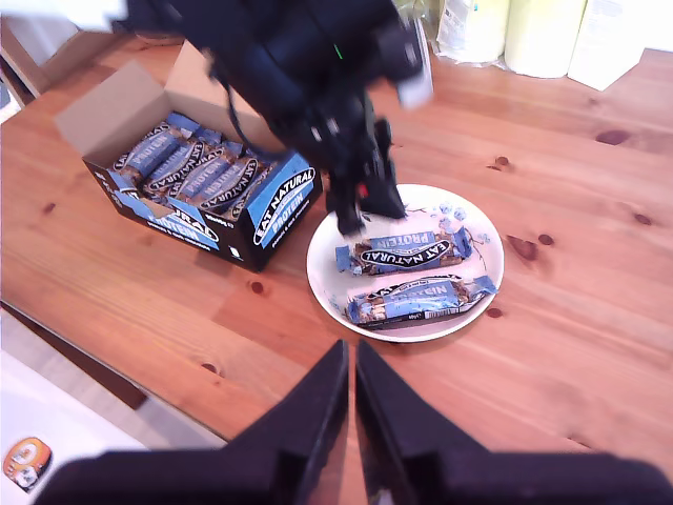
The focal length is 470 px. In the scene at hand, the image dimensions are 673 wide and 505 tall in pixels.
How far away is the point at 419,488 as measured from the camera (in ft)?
0.209

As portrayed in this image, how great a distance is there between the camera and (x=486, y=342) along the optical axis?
1.462 ft

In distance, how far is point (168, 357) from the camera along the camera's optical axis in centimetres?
47.5

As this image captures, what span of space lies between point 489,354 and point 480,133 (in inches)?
12.58

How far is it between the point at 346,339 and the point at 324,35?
28.2cm

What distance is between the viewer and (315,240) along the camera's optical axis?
0.501 meters

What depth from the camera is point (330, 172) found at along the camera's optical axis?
352mm

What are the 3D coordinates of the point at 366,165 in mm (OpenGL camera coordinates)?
(17, 65, -347)

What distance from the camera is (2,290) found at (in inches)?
21.86

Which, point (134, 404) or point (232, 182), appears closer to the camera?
point (232, 182)

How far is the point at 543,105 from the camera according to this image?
0.648 metres

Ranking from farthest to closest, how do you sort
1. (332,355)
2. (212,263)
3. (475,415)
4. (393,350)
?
(212,263), (393,350), (475,415), (332,355)

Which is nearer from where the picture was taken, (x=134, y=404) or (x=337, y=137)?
(x=337, y=137)

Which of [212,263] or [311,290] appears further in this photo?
[212,263]

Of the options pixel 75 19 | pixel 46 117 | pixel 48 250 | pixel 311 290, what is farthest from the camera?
pixel 46 117

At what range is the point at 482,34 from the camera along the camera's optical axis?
682 millimetres

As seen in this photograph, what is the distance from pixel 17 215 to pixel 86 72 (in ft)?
1.175

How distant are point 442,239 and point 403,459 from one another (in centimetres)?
43.0

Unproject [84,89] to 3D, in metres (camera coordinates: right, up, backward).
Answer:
(-0.446, 0.284, -0.823)

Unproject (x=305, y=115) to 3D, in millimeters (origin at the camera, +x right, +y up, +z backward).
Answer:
(-25, 92, -314)

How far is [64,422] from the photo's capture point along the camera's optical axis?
1.399ft

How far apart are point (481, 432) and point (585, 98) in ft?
1.597

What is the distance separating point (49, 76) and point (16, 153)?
0.685 feet
